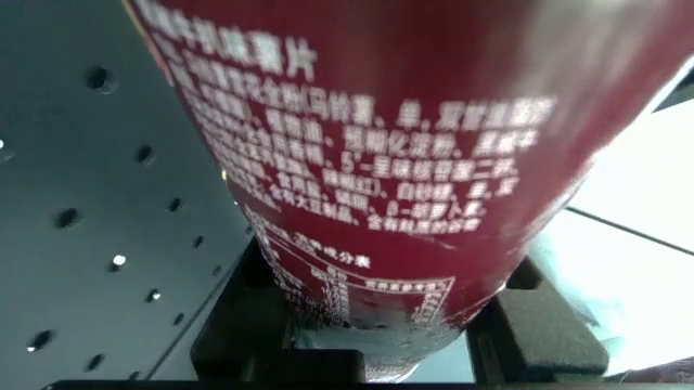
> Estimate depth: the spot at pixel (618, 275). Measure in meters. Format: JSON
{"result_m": 0.240}
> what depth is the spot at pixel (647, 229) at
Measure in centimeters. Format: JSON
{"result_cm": 26.8}
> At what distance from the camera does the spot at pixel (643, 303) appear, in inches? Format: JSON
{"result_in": 9.0}
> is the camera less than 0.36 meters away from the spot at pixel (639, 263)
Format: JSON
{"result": true}
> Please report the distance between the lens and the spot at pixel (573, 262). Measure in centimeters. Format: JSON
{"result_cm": 24.3}
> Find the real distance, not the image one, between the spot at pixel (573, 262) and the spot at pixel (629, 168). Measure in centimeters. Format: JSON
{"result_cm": 13.6}
